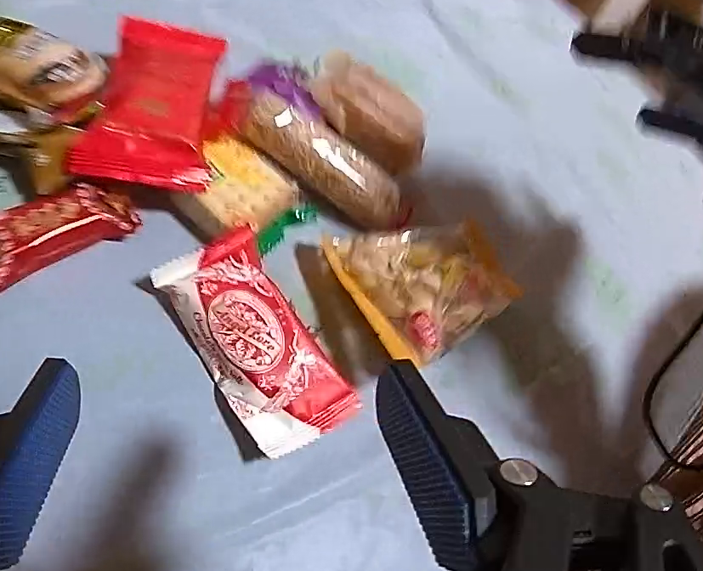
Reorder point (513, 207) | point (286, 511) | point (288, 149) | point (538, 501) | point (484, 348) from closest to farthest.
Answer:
point (538, 501) < point (286, 511) < point (288, 149) < point (484, 348) < point (513, 207)

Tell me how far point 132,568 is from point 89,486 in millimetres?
33

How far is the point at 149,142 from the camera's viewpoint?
0.201 m

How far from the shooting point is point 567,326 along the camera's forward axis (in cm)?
30.5

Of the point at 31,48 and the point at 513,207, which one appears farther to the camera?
the point at 513,207

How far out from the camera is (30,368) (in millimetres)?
165

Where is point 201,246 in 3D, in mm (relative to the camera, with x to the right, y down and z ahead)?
(-66, -17, 223)

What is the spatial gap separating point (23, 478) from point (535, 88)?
1.677 ft

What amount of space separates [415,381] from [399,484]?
4.81 inches

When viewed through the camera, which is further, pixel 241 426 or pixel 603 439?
pixel 603 439

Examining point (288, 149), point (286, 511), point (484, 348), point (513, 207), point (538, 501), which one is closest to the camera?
point (538, 501)

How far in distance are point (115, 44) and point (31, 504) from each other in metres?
0.280

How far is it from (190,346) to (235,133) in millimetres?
108

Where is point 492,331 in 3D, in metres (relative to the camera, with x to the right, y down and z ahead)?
(0.077, 0.026, 0.275)

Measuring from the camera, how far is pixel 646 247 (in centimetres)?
40.5

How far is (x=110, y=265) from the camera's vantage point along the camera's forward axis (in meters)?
0.200

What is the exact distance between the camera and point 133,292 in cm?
19.9

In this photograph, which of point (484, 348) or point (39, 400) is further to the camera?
point (484, 348)

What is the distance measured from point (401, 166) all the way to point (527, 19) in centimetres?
43.2

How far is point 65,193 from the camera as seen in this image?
0.620ft

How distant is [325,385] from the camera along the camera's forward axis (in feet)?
0.668

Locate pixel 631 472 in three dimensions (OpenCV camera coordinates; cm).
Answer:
(17.5, 11.4, 27.1)

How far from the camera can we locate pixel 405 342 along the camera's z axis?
22.0 cm
